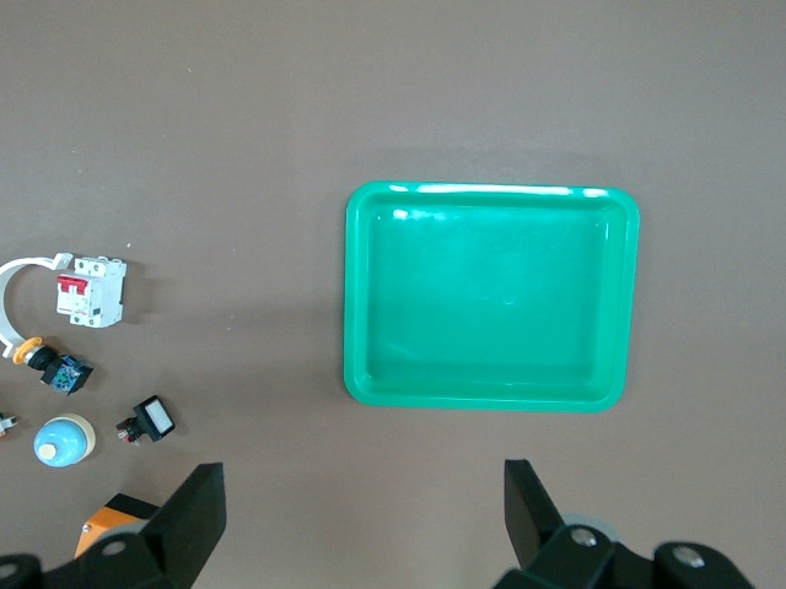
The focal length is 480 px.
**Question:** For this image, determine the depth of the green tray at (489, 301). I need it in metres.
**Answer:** Depth: 0.576 m.

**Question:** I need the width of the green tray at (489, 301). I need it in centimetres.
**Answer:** It's about 33.5 cm across.

